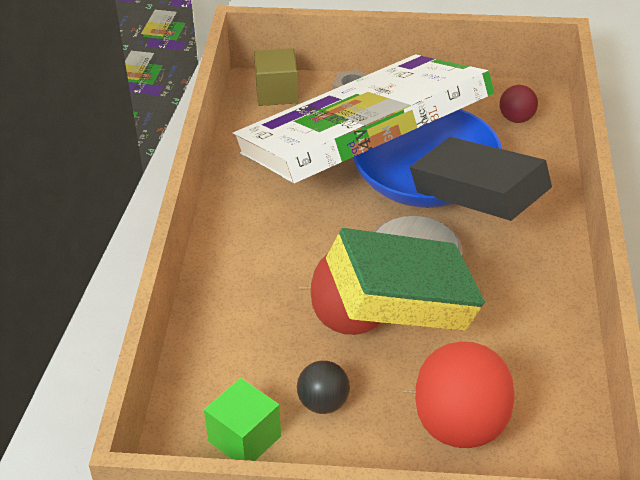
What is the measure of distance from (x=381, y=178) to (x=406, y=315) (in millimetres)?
261

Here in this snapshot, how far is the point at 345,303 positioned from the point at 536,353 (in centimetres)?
18.9

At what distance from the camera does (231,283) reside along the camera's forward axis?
3.314ft

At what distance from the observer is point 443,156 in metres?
1.03

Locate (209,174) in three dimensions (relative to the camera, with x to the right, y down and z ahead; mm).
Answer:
(-111, -66, 1121)

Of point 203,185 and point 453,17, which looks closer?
point 203,185

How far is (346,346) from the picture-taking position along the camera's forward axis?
0.95m

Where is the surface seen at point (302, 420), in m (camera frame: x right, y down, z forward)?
(-0.014, 0.145, 0.898)

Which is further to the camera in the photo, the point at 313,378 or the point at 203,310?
the point at 203,310

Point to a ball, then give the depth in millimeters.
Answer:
(518, 103), 1146 millimeters

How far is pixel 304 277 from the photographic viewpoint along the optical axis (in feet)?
3.33

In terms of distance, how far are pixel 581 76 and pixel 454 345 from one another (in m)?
0.41

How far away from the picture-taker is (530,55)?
1.21 m

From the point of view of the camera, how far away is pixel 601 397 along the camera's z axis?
2.988ft

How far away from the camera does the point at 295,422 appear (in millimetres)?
897

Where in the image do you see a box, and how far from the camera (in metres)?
(481, 177), 0.976 metres

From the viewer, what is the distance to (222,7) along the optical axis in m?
1.21

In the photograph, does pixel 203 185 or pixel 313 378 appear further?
pixel 203 185

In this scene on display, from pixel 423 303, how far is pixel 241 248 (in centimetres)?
23.8
